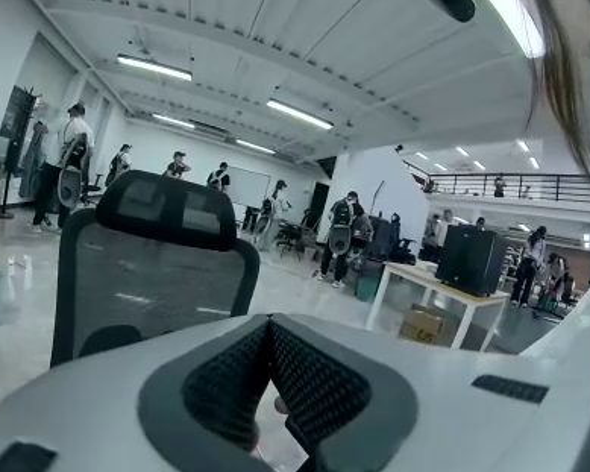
the camera and the backrest @ (153, 273) less than 3 ft apart?
A. Yes B. No
A. Yes
How far away from the viewer does pixel (451, 188) sit?
A. 50 ft B. 17 ft C. 24 ft D. 34 ft
B. 17 ft
Do you think the table @ (443, 287) or pixel (340, 138) is closer to the camera?
A. pixel (340, 138) B. the table @ (443, 287)
B. the table @ (443, 287)
From where this photo was taken, how far away is pixel (231, 64)?
A. 28 ft B. 13 ft C. 19 ft D. 9 ft
D. 9 ft
The backrest @ (153, 273) to pixel (354, 111), how far?
A. 27 ft B. 55 ft C. 13 ft
C. 13 ft
